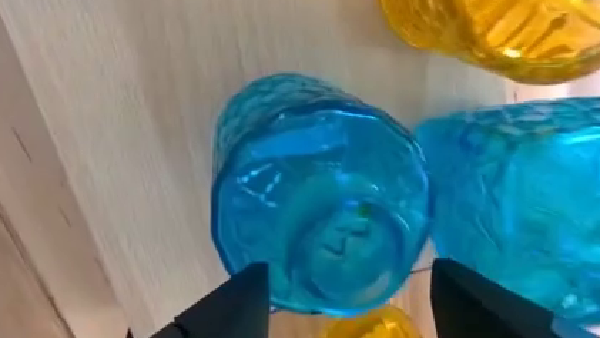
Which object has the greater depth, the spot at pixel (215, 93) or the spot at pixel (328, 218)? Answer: It would be the spot at pixel (215, 93).
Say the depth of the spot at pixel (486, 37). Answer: About 0.129 m from the camera.
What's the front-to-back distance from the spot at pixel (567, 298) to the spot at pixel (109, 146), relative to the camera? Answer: 0.070 m.
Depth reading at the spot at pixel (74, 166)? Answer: Around 0.193 m.
